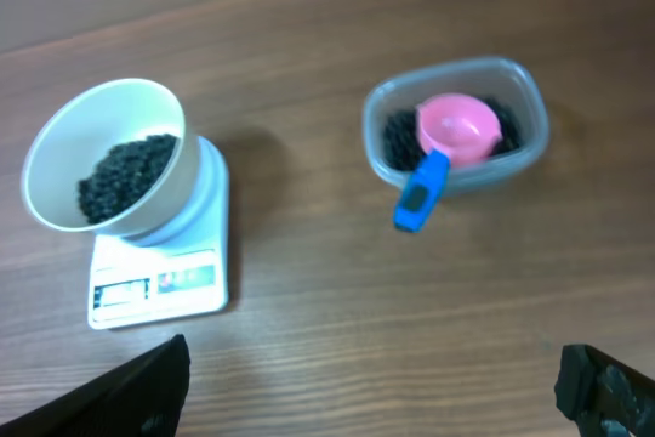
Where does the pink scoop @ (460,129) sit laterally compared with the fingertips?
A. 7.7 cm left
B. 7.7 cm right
B
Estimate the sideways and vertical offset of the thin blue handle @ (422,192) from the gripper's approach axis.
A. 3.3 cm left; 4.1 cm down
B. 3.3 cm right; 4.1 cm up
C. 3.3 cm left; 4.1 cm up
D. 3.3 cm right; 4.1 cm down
D
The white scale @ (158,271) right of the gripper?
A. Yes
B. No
B
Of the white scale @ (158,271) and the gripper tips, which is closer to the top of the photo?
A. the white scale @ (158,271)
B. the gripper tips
A
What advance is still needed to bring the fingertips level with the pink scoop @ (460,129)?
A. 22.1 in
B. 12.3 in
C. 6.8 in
B
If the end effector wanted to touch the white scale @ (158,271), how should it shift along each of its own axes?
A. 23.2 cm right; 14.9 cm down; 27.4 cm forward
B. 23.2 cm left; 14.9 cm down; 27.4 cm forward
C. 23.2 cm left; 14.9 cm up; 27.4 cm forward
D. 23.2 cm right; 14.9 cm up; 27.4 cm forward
B
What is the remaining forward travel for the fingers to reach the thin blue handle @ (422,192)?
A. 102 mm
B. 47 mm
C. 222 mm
C
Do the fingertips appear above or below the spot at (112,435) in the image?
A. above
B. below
A
